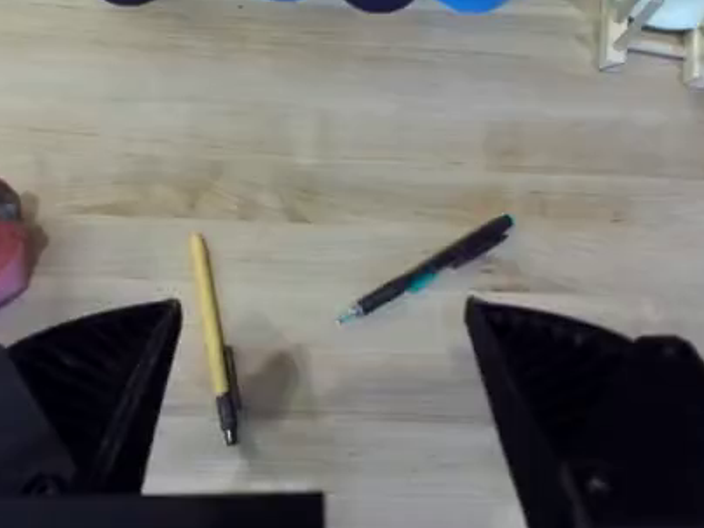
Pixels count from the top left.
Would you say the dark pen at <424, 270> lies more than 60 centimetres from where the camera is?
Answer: no
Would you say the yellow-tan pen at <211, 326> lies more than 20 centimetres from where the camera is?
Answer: yes
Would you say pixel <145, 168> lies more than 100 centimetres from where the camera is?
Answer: no
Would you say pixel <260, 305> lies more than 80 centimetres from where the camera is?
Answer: no
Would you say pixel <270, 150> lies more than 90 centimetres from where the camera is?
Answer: no
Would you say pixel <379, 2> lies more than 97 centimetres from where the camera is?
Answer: no
